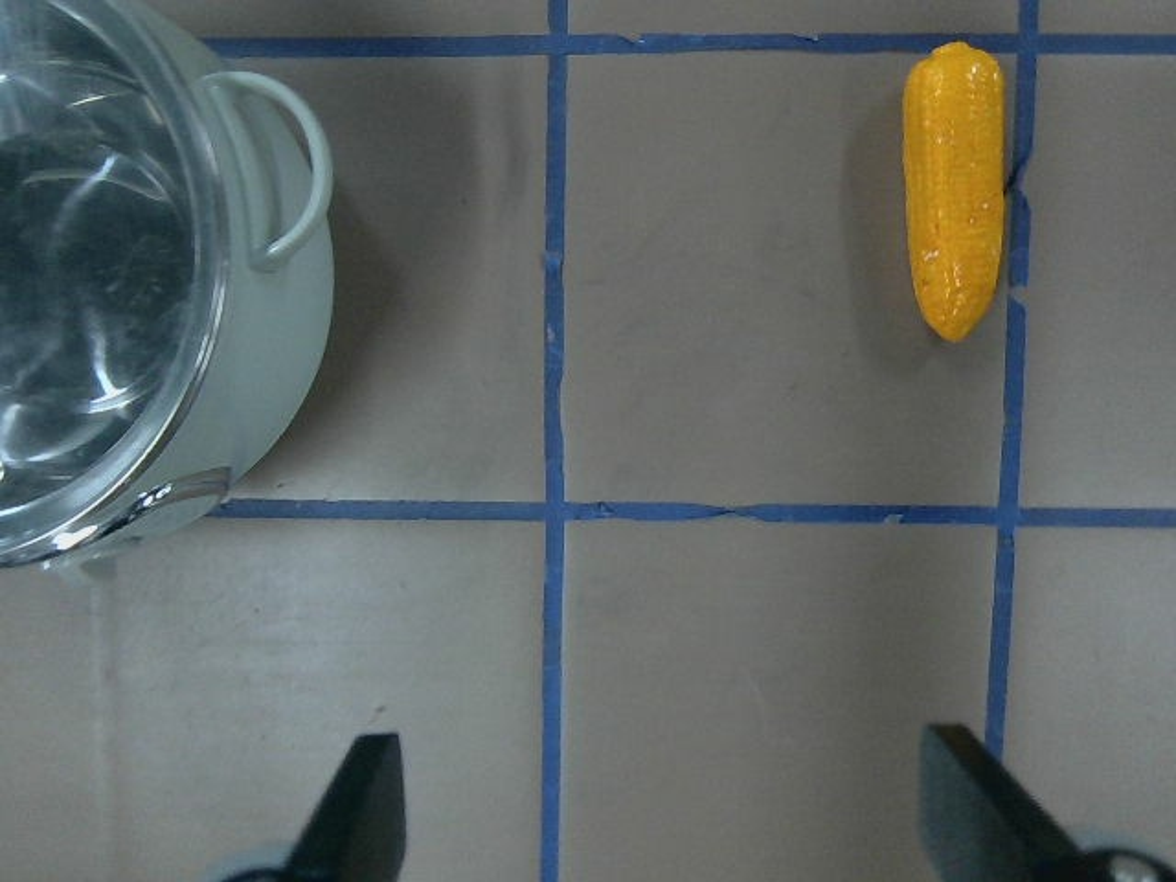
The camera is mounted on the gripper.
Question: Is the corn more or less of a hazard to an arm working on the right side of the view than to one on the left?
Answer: more

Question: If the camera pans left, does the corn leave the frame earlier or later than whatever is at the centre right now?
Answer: earlier

